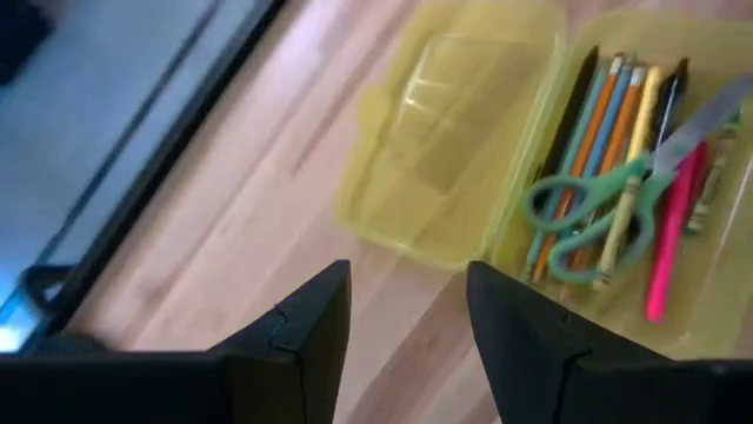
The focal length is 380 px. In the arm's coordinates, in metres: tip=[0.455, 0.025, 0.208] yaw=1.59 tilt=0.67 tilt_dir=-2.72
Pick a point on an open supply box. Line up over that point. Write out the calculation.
Open supply box: at (472, 177)
Going straight down, the gripper lands at: (472, 303)
Offset right in the picture ≈ 0.007 m
Offset up in the picture ≈ 0.100 m
Picture right, in the arm's axes = (cos(yaw), sin(yaw)) = (cos(1.59), sin(1.59)) = (-0.019, 1.000)
Picture up, in the arm's axes = (-sin(yaw), cos(yaw)) = (-1.000, -0.019)
Move = offset right * picture right + offset up * picture up = 0.007 * (-0.019, 1.000) + 0.100 * (-1.000, -0.019) = (-0.100, 0.005) m
Goal = tip + move = (0.455, 0.025) + (-0.100, 0.005) = (0.355, 0.030) m
Length of the move = sqrt((-0.100)^2 + 0.005^2) = 0.100 m
Lined up already (within 0.02 m)? 0.100 >= 0.02, so no
